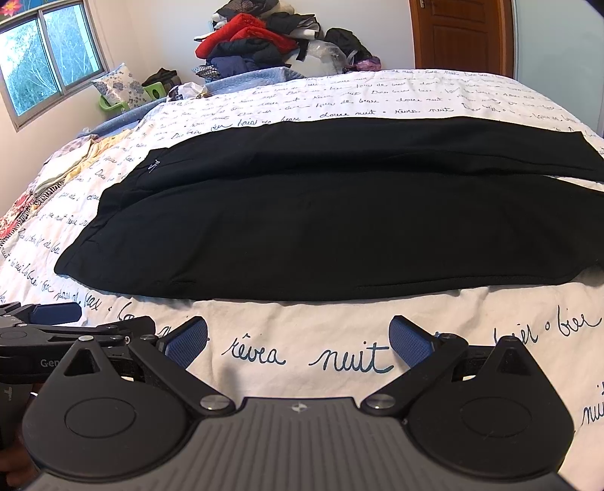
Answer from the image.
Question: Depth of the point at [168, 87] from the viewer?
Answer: 2.243 m.

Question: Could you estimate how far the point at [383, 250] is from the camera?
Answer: 0.198 m.

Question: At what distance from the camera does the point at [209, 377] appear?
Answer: 0.155 m.

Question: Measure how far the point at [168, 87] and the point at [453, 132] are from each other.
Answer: 2.883 m.

